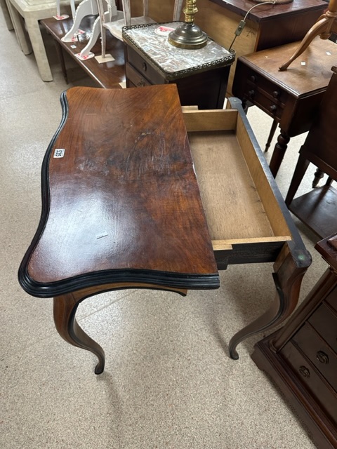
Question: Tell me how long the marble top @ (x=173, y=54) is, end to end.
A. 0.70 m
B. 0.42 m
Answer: B.

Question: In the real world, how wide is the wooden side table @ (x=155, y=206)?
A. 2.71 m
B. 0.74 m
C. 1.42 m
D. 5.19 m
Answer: B.

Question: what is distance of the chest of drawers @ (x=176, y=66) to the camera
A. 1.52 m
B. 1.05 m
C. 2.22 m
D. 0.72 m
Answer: A.

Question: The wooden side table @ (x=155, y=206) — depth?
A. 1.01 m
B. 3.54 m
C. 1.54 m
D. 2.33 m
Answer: A.

